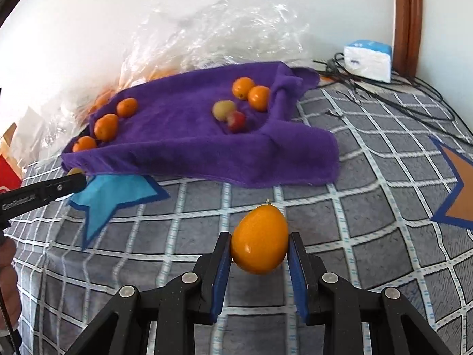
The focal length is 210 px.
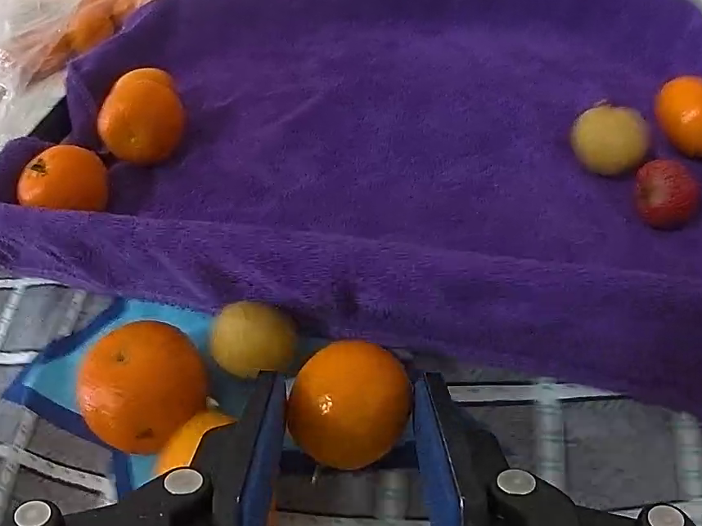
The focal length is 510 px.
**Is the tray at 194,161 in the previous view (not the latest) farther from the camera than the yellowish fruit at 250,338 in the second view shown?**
Yes.

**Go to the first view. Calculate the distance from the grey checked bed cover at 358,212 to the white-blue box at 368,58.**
Around 30.3 centimeters.

